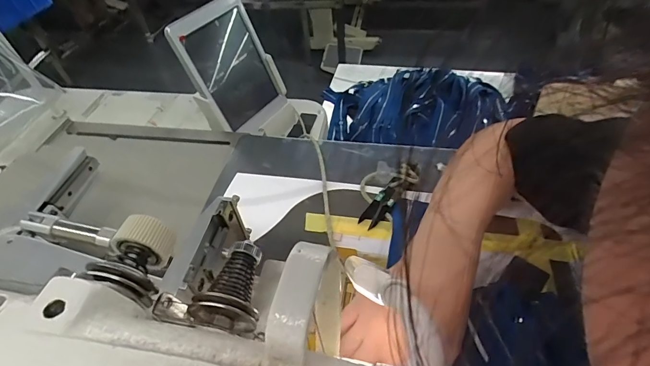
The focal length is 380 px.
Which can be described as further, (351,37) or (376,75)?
(351,37)

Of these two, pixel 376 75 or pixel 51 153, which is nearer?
pixel 51 153

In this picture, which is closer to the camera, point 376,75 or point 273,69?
point 273,69

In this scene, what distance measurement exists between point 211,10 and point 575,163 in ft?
1.753

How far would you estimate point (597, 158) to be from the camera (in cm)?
32.8

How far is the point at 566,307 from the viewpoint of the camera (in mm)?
335

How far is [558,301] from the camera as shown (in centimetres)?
34.2

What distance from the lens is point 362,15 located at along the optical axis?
8.249 ft

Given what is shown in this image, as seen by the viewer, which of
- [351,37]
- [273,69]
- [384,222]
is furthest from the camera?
[351,37]

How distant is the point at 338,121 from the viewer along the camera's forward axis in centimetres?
97.7

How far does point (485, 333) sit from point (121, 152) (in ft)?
1.731

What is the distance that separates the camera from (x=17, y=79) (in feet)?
2.461

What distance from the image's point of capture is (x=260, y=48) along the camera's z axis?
0.663 m

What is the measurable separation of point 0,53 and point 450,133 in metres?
0.893

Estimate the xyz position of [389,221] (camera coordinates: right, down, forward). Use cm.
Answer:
(7.2, 4.3, 42.0)

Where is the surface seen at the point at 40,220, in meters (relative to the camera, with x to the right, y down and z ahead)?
(-0.246, 0.032, 0.325)

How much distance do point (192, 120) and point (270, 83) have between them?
0.705 ft

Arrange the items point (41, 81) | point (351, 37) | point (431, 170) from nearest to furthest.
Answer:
point (431, 170) < point (41, 81) < point (351, 37)

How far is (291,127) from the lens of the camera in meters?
0.731

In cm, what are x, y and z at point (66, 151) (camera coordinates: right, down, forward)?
(-38.4, -4.7, 55.9)

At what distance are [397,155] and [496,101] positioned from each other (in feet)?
1.593

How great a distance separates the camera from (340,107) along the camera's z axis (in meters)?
1.007

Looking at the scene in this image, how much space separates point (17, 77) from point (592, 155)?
96.2cm
